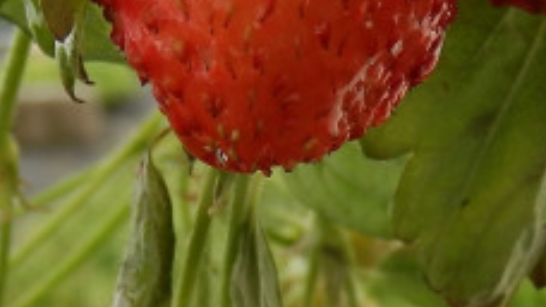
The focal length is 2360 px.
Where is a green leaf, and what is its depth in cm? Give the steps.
Pixel: (487, 149)
Edges: (453, 305), (516, 10)
Size in the image = √((516 − 453)² + (305 − 10)²) = 302 px
Real size ≈ 1.8 cm
Distance = focal length × real size ÷ size in the image = 2360 × 1.8 ÷ 302 = 14.1 cm
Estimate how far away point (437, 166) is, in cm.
14.6
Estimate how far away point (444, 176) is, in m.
0.15
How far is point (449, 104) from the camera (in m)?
0.14
